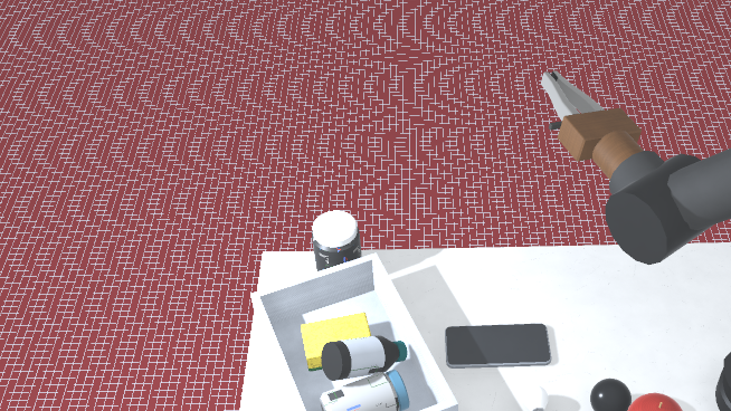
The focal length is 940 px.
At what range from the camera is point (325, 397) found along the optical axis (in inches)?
50.33

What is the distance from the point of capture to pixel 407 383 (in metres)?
1.359

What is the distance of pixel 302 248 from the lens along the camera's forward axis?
2.785 meters

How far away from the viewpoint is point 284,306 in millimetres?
1436

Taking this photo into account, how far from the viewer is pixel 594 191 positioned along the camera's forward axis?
2.880m

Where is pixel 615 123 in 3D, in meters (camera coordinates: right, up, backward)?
(0.337, 0.111, -1.264)

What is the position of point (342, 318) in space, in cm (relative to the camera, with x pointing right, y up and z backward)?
(-3.4, -16.9, -140.7)

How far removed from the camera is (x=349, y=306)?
1.469 m

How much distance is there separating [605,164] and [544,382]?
13.32 inches

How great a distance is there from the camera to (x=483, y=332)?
1409 millimetres

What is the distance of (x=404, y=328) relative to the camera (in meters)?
1.370

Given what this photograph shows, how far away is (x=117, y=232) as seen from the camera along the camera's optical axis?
2878 mm

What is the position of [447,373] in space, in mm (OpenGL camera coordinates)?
(120, -246, -1370)
